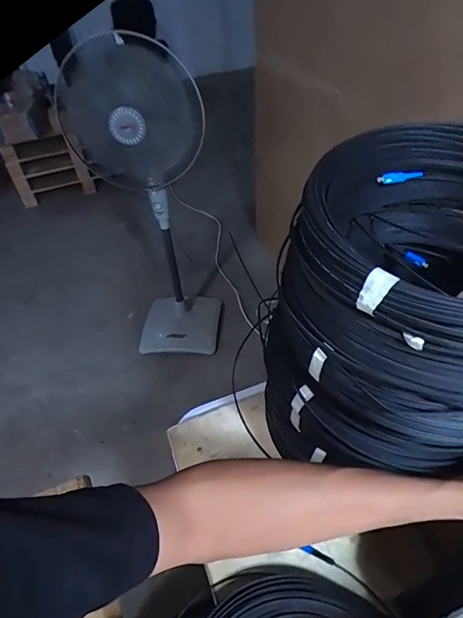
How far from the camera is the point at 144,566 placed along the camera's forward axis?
0.263m

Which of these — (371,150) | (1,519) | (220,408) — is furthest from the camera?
(220,408)

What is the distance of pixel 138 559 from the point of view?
0.260 meters

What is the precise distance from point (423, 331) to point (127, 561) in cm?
26.5

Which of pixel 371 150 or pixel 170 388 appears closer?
pixel 371 150

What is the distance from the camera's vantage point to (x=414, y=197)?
0.479 meters

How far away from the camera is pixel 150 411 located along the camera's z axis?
1.722 m

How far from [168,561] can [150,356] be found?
1588 millimetres

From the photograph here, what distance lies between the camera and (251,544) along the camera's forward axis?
32.0 centimetres

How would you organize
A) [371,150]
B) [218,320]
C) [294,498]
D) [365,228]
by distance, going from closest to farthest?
1. [294,498]
2. [371,150]
3. [365,228]
4. [218,320]

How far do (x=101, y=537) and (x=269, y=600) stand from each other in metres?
0.307

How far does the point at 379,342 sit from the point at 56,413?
1.768 meters

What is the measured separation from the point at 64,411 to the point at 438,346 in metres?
1.777

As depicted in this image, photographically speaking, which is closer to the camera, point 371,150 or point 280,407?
point 371,150

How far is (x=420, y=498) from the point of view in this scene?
0.337 m

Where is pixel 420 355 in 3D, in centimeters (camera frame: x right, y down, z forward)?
(14.6, 3.6, 29.6)

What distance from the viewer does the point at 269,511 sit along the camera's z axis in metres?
0.321

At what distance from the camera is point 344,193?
0.445 m

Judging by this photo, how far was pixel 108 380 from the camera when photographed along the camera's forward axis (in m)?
1.840

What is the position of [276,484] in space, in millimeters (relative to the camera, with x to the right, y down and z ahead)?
(39, 152, 331)

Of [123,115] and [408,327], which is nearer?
[408,327]

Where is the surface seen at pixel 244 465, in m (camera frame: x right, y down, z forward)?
(0.012, 0.141, 0.344)

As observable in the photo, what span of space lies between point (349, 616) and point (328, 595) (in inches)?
1.11
